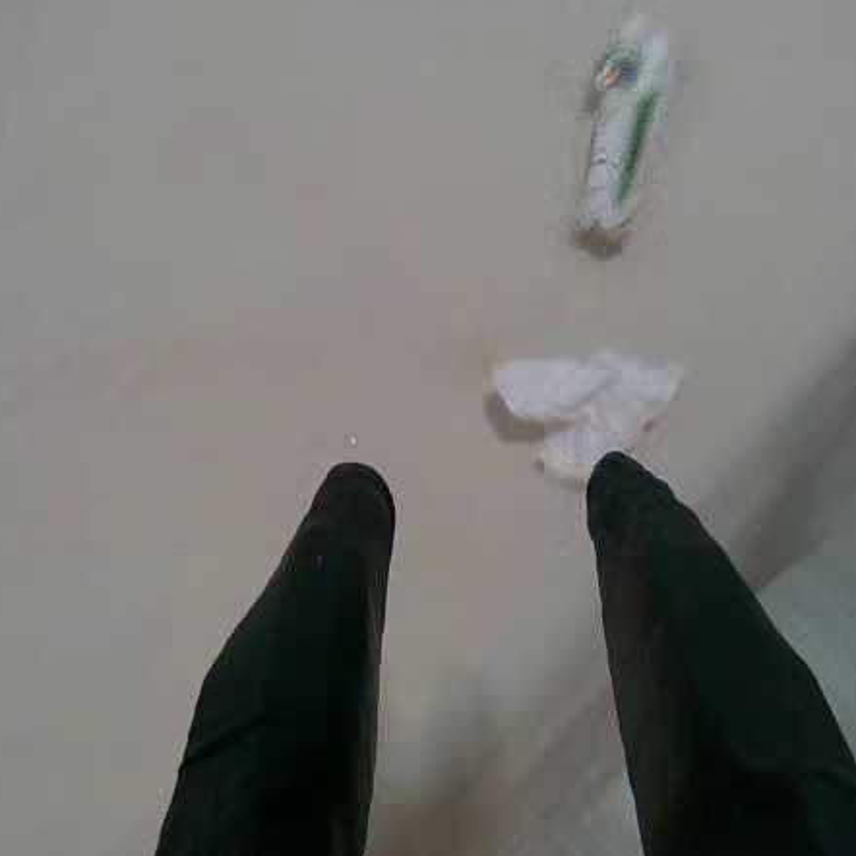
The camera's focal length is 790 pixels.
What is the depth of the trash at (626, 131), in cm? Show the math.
Physical size ≈ 2.7 cm
Endpoints: (596, 124), (653, 138)
Size in the image = √((653 − 596)² + (138 − 124)²) = 59 px
Depth = focal length × physical size ÷ size in the image = 790 × 2.7 ÷ 59 = 36.2 cm
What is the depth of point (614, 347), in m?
0.327
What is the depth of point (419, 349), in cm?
34.1
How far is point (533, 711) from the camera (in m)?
0.285
